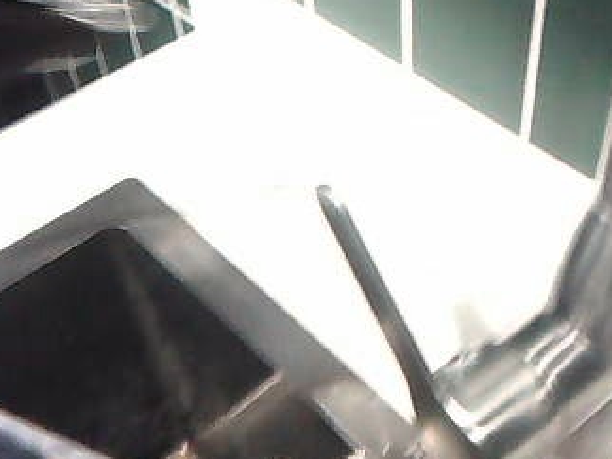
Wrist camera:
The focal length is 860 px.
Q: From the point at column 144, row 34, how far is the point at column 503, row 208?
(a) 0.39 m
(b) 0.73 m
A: a
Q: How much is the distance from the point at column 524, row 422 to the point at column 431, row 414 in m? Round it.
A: 0.03 m
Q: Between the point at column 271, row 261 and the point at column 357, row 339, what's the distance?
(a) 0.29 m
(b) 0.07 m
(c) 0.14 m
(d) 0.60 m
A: b
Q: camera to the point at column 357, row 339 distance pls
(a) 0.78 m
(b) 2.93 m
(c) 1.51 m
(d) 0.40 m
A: d
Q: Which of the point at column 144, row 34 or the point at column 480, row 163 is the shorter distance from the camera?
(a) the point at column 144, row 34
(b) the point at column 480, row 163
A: b
